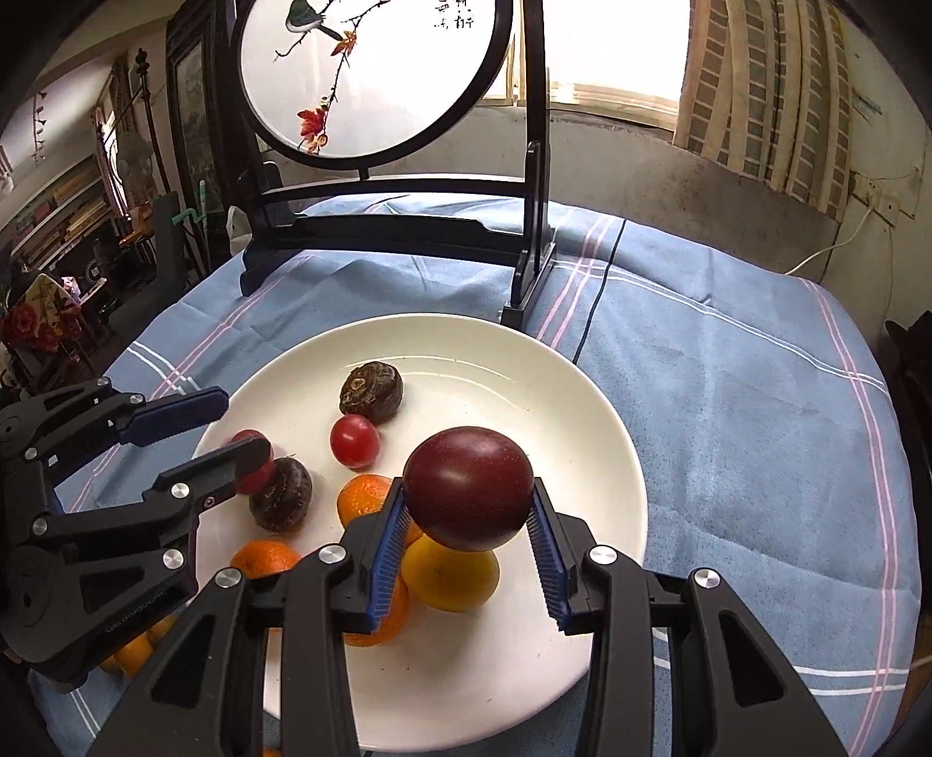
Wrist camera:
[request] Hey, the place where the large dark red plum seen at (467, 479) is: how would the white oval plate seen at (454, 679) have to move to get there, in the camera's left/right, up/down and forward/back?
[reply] right 0.6 centimeters; up 9.9 centimeters; back 2.1 centimeters
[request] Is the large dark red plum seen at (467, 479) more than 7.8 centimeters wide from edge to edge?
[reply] no
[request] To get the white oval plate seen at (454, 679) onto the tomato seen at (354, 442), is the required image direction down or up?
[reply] up
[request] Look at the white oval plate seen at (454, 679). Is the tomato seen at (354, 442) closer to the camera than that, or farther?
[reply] farther
